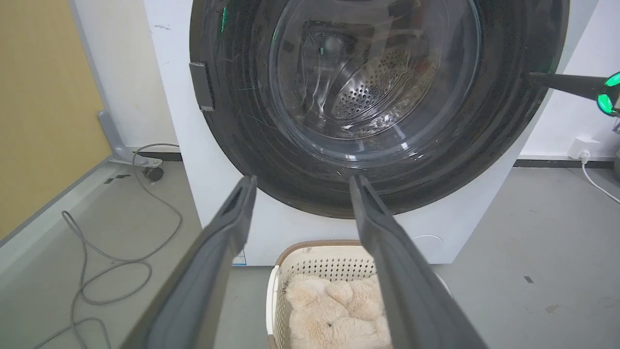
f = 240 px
[INFO] the perforated steel drum at x=367, y=92 → the washing machine door at x=271, y=160 length (centimetres): 20.4
[INFO] the point at x=312, y=75 → the point at x=362, y=132 length (centimetres): 14.0
[INFO] the point at x=54, y=100 → the point at x=395, y=65 length (centimetres): 97.1
[INFO] the point at x=439, y=167 → the point at x=409, y=268 length (centimetres): 41.1
[INFO] depth reading for the washing machine door at x=271, y=160 (centimetres): 39.5
[INFO] farther target (the perforated steel drum at x=367, y=92, the point at x=54, y=100): point at x=54, y=100
[INFO] measured depth of the point at x=439, y=167 (centimetres): 41.7
